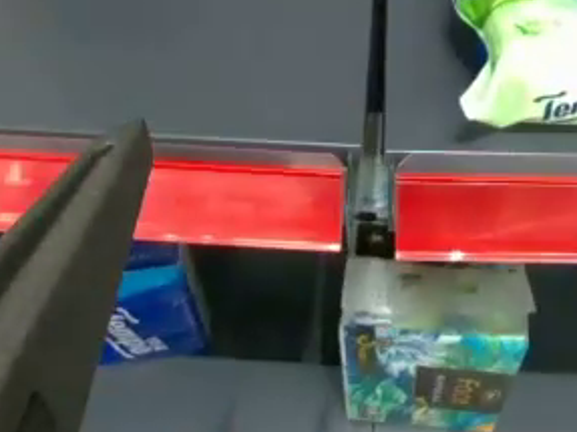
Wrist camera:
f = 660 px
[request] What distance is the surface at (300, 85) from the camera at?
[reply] 305 mm
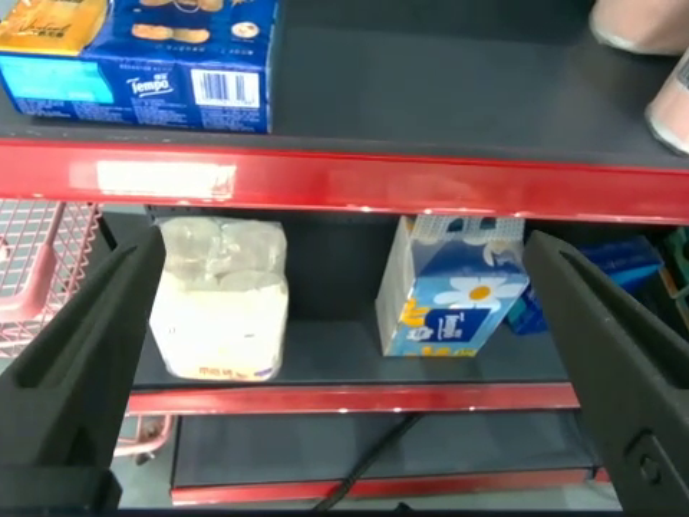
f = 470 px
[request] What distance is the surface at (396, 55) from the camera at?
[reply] 386 mm
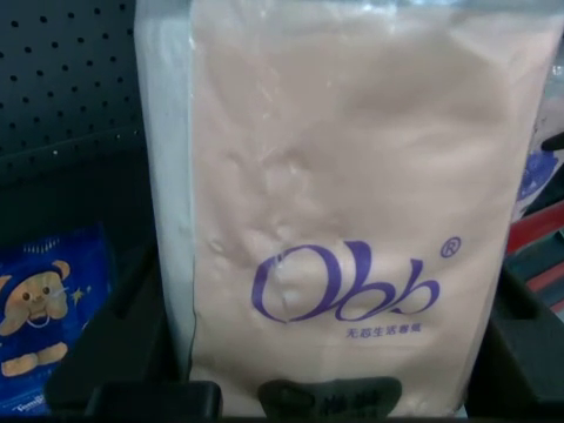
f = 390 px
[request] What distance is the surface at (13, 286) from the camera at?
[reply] 332 mm
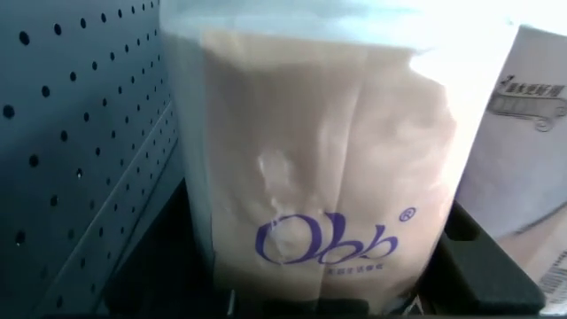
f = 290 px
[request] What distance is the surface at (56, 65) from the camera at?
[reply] 153 mm
